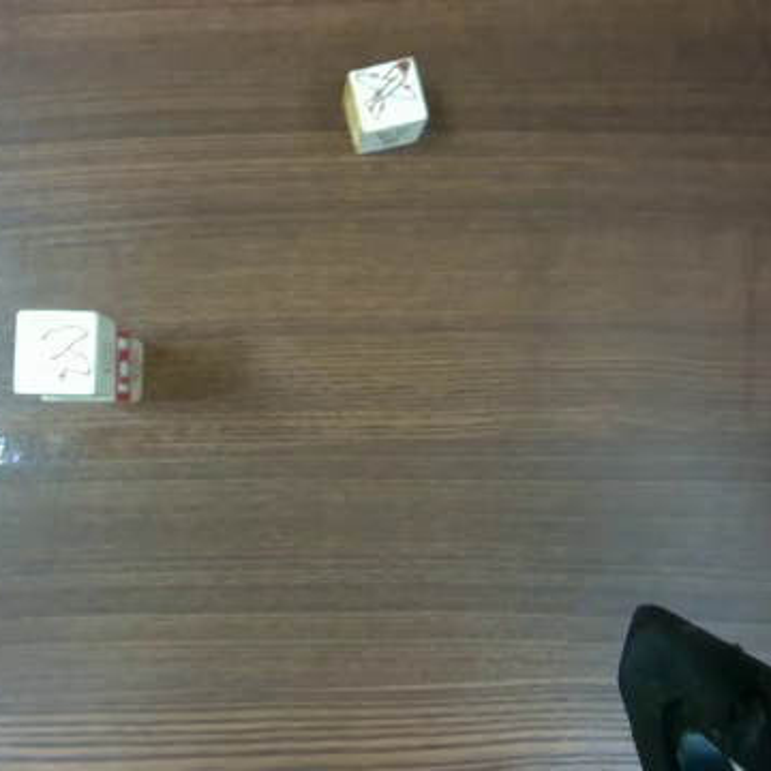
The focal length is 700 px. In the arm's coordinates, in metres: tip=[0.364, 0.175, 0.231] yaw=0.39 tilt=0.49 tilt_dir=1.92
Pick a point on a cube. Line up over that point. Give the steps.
Cube: pixel (386, 99)
Going straight down, the gripper lands at: (277, 484)
Offset right in the picture: about 0.048 m
Offset up in the picture: about 0.179 m
Picture right, in the arm's axes = (cos(yaw), sin(yaw)) = (cos(0.39), sin(0.39)) = (0.925, 0.380)
Picture up, in the arm's axes = (-sin(yaw), cos(yaw)) = (-0.380, 0.925)
Move = offset right * picture right + offset up * picture up = 0.048 * (0.925, 0.380) + 0.179 * (-0.380, 0.925) = (-0.024, 0.184) m
New position = tip + move = (0.364, 0.175) + (-0.024, 0.184) = (0.340, 0.359) m
Length of the move = sqrt((-0.024)^2 + 0.184^2) = 0.186 m
Lined up already (within 0.02 m)? 0.186 >= 0.02, so no
